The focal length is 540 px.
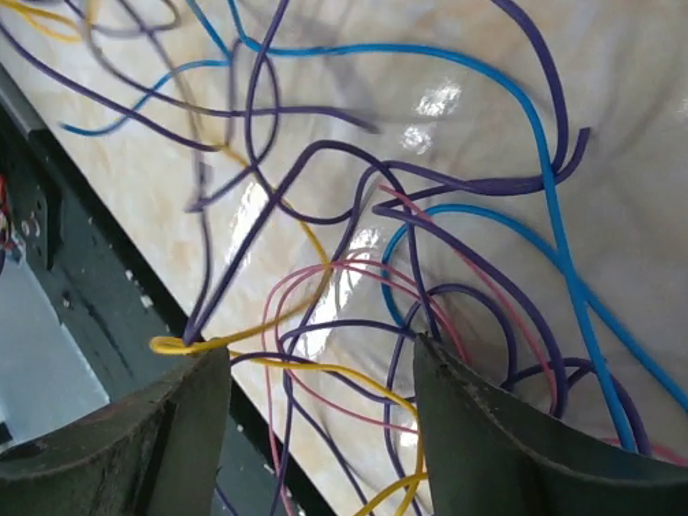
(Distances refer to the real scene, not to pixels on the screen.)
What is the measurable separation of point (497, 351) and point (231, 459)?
0.555 feet

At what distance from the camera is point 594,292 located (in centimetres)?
11.4

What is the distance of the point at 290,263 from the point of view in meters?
0.185

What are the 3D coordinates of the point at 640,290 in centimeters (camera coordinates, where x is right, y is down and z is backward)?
(6.0, 0.7, -10.7)

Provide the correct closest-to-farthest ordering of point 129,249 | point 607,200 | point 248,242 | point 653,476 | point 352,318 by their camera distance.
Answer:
point 653,476 → point 607,200 → point 352,318 → point 248,242 → point 129,249

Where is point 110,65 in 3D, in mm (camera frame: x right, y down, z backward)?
(-103, -85, -236)

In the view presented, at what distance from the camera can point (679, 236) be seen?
0.100 metres

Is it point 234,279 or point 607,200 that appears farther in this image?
point 234,279

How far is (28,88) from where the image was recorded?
1.026ft

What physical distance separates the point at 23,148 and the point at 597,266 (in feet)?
1.091

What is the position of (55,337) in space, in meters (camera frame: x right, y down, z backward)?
(-0.219, 0.060, -0.400)

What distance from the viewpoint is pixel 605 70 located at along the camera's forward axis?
0.334 feet

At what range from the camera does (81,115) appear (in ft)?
0.892

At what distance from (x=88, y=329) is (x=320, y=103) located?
26.1 cm

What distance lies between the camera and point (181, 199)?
225 mm

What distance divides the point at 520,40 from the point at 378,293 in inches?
3.04

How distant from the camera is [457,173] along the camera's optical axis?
0.130m

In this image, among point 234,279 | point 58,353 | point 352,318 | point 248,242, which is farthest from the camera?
point 58,353

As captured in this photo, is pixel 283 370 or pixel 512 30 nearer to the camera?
pixel 512 30

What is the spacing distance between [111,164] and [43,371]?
11.04 inches

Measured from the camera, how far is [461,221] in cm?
13.2

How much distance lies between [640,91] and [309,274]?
0.109m

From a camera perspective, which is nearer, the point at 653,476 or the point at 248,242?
the point at 653,476
